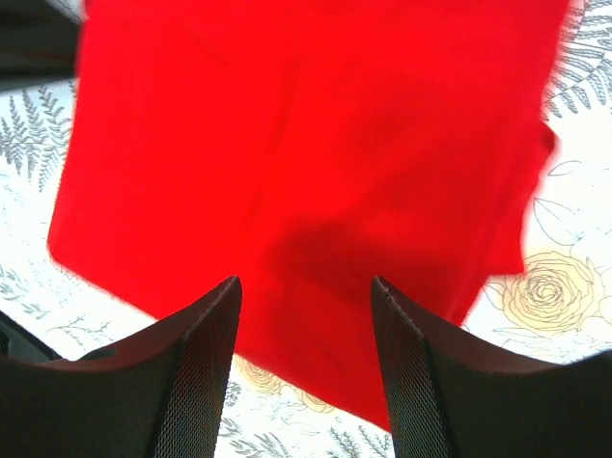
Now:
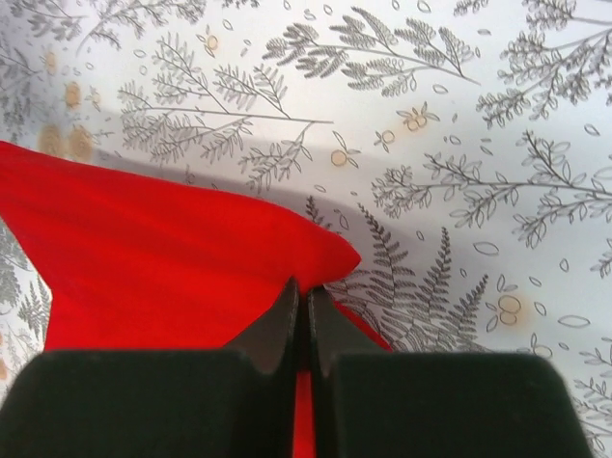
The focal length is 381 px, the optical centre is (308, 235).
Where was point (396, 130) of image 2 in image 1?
out of view
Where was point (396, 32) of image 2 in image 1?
out of view
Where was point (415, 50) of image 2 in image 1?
out of view
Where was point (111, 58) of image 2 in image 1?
out of view
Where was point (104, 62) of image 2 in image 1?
out of view
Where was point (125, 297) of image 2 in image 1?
[181, 60]
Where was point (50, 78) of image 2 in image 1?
out of view
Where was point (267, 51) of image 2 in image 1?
out of view
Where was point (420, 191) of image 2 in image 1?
out of view
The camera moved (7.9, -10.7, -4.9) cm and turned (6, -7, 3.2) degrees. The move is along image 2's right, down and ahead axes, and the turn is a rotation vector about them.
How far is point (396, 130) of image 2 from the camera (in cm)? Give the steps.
Same point in image 1: out of view, so can't triangulate
Depth by eye ~ 18.0 cm
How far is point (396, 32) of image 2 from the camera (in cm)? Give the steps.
Same point in image 1: out of view, so can't triangulate
Depth by eye ~ 17.4 cm
